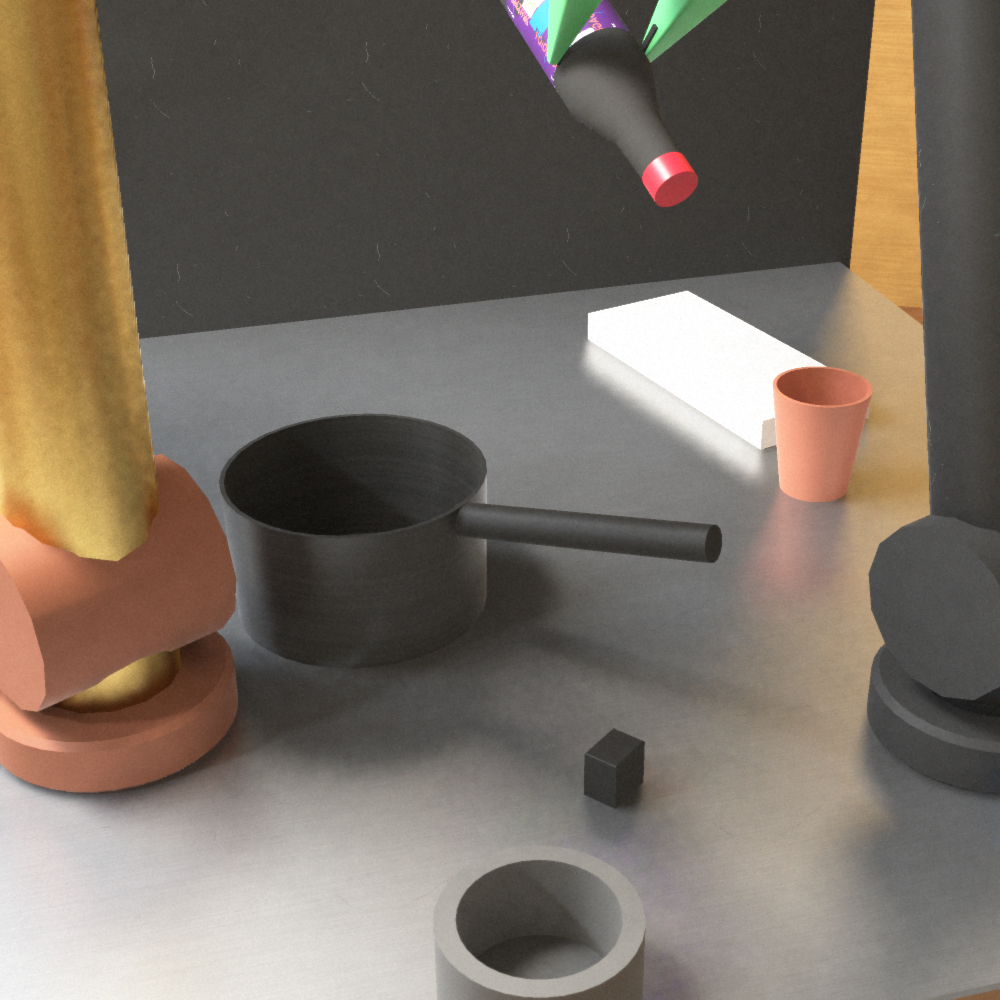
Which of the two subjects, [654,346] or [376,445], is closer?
[376,445]

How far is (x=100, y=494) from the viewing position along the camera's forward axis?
2.663ft

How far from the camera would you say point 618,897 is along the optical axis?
719mm

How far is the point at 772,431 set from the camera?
1216 mm

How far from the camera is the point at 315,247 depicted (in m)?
1.44

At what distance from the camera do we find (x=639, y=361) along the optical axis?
1346 mm

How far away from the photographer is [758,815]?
33.08 inches

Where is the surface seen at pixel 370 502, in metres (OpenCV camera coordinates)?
(-0.091, 0.002, 1.096)

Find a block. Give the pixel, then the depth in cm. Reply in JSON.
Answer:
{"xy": [614, 768], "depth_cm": 83.3}

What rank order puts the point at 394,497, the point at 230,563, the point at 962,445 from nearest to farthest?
the point at 962,445 < the point at 230,563 < the point at 394,497

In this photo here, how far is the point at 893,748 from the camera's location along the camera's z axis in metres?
0.88

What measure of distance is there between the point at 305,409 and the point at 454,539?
14.98 inches

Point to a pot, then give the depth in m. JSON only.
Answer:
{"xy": [397, 570], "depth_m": 0.938}

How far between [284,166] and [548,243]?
26.4 cm

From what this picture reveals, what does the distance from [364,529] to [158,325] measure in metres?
0.44

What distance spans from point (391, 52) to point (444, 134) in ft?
0.29

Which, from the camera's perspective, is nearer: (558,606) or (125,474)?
(125,474)

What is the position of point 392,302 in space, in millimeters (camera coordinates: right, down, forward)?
(-102, -188, 1483)

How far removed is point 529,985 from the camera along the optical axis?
67.3cm
